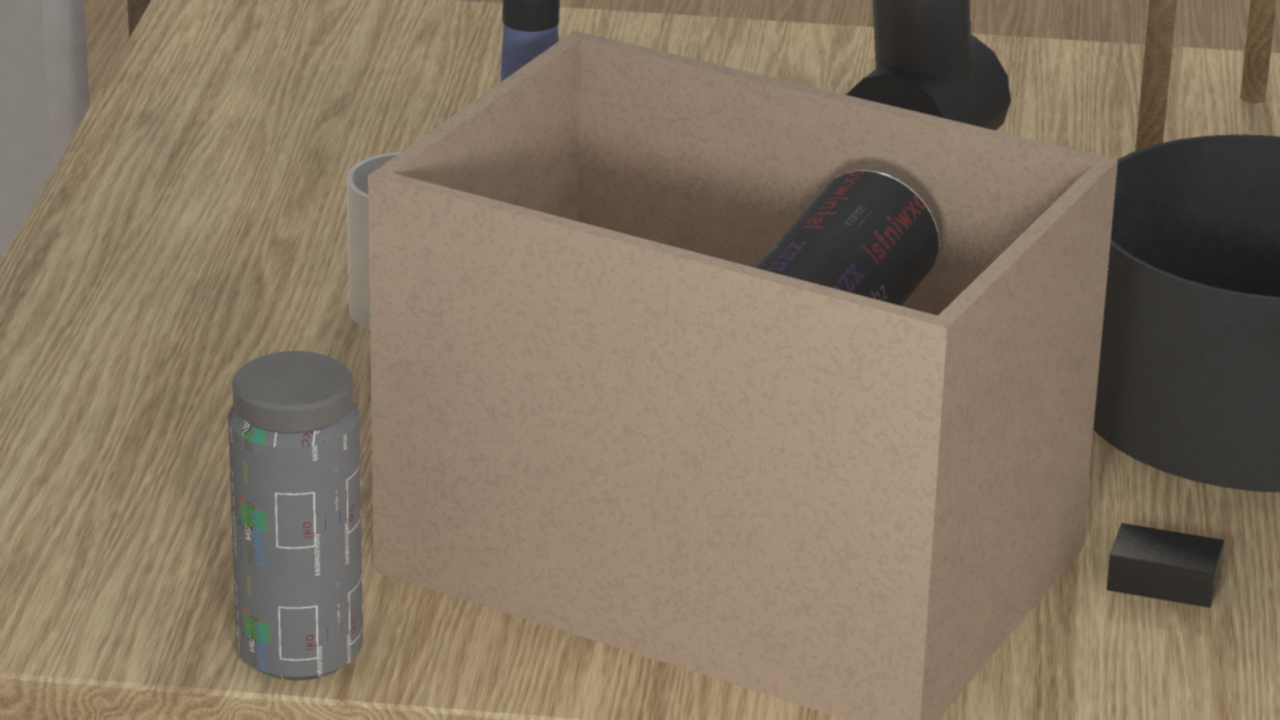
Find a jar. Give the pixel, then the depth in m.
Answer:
[296,515], 1.740 m

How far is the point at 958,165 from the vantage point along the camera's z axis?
184.2cm

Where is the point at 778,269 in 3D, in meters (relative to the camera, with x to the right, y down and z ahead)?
(0.065, -0.043, 1.763)

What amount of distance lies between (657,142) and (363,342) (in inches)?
10.03

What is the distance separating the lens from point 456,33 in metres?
2.47

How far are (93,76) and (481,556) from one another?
2495mm

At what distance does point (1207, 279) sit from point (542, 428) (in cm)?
50.2

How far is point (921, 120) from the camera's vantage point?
184.2 centimetres

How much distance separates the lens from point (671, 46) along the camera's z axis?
245.9cm

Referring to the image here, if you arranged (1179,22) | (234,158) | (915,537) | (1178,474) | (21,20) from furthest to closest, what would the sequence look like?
1. (1179,22)
2. (21,20)
3. (234,158)
4. (1178,474)
5. (915,537)

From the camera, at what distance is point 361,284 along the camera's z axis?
6.872 ft

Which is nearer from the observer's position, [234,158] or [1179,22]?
[234,158]

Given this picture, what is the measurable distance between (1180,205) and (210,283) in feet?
1.81

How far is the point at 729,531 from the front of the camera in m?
1.76

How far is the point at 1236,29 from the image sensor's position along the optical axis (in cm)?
442.8

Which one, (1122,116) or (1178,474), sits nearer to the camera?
(1178,474)

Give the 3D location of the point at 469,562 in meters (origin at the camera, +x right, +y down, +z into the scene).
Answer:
(-0.084, 0.100, 1.845)

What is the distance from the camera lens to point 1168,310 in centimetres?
193.9
